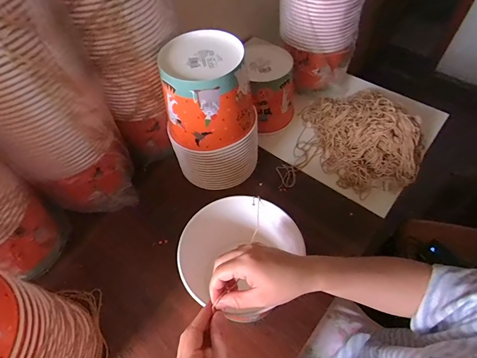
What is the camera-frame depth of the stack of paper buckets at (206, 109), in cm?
55.1
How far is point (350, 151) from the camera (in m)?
0.60
